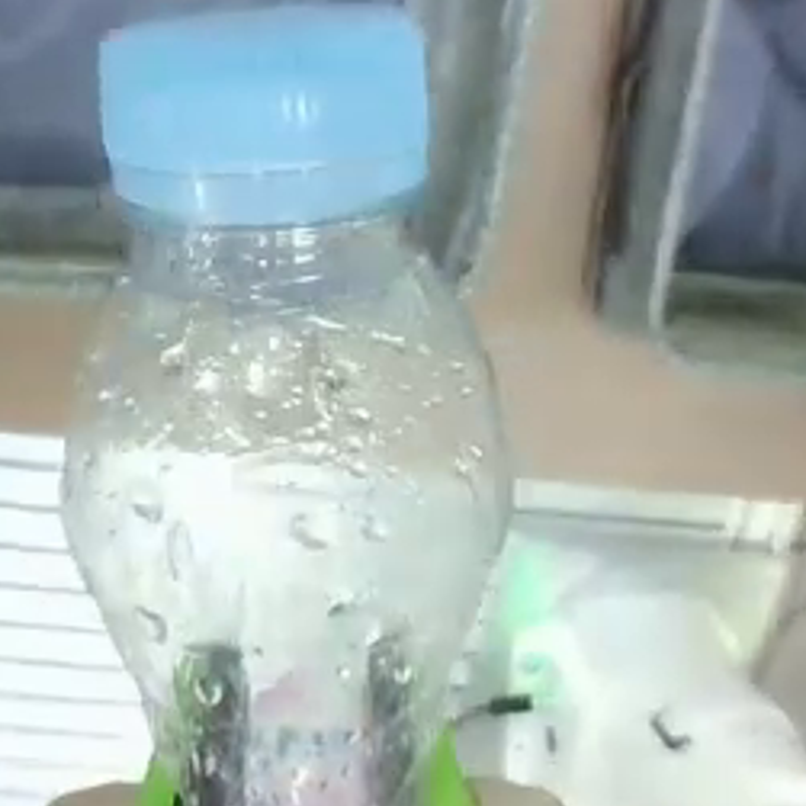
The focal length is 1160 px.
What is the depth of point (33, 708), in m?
0.813
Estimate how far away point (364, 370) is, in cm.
9.8
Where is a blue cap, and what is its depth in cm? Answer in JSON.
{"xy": [264, 113], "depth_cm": 9.4}
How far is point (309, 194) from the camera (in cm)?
9.7
